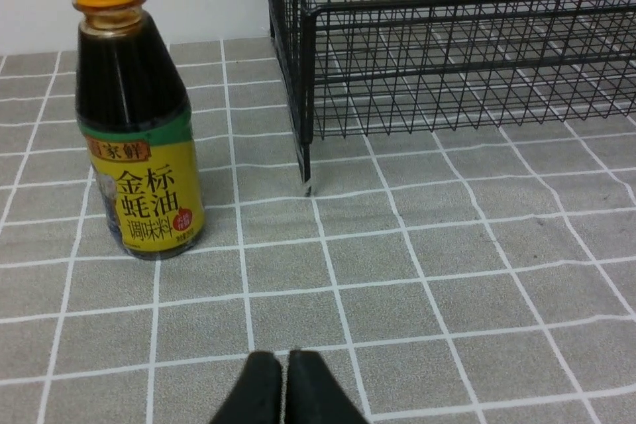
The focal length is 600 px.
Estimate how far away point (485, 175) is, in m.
0.40
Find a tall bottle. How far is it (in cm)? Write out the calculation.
Pixel: (132, 100)
Edges: (83, 134), (190, 120)
Span in the image = sqrt((190 - 83)**2 + (134 - 120)**2) = 108 px
Real span ~ 5.3 cm
Depth = focal length * real span / span in the image = 600 * 5.3 / 108 = 29.4 cm
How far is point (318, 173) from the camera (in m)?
0.41
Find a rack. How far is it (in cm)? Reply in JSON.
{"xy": [450, 87], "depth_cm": 49.2}
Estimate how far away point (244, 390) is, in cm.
9.6
